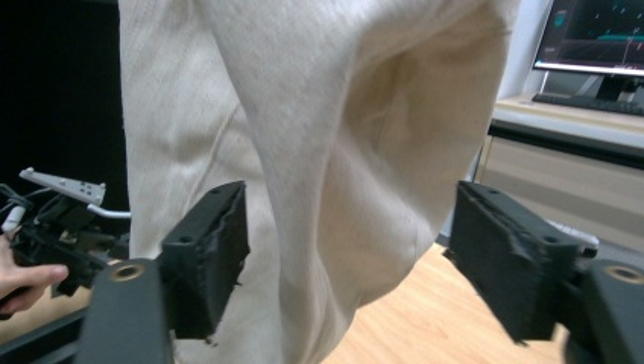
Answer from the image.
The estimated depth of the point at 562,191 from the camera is 48.9 inches.
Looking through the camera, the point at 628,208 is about 43.8 inches away.
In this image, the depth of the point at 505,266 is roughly 3.0 inches.
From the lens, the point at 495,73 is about 6.1 inches away.
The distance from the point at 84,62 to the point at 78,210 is 30.7 inches.
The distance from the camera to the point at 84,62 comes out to 35.9 inches.
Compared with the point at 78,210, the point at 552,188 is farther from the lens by 36.0 inches.
